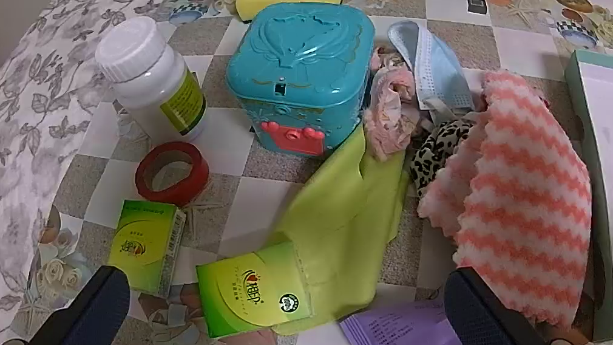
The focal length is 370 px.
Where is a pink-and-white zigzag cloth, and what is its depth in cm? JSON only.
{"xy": [516, 195], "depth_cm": 17.4}
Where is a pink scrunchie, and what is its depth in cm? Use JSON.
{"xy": [386, 116], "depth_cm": 23.5}
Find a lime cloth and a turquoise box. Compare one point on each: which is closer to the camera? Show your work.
Lime cloth: at (346, 225), depth ≈ 23.6 cm
Turquoise box: at (301, 74), depth ≈ 19.9 cm
Compare the depths: 19.9 < 23.6
Closer: turquoise box
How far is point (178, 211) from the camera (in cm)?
25.2
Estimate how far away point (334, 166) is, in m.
0.230
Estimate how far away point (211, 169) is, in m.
0.284
